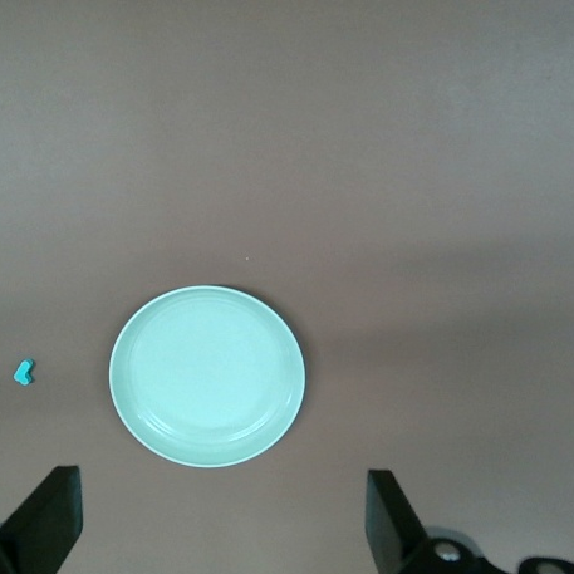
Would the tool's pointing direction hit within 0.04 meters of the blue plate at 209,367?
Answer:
no
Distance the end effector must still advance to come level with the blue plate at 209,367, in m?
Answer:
about 0.348 meters
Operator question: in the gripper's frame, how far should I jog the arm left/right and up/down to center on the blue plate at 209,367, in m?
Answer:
0.040 meters to the left and 0.048 meters down
